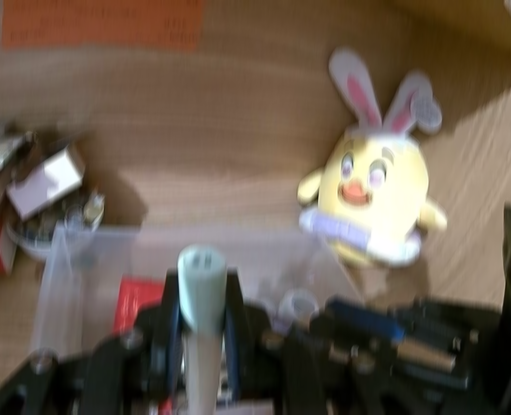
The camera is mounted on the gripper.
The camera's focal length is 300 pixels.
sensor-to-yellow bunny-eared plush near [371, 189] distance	33.3 centimetres.
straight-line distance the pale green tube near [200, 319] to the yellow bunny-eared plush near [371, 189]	29.0 centimetres.
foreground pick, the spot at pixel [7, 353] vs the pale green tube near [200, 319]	The pale green tube near [200, 319].
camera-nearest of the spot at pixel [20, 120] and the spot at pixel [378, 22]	The spot at pixel [20, 120].
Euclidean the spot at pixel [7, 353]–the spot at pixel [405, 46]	61.6 centimetres.
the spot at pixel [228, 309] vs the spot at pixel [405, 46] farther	The spot at pixel [405, 46].
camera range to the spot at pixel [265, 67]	31.8 centimetres.
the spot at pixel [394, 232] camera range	33.1 centimetres.
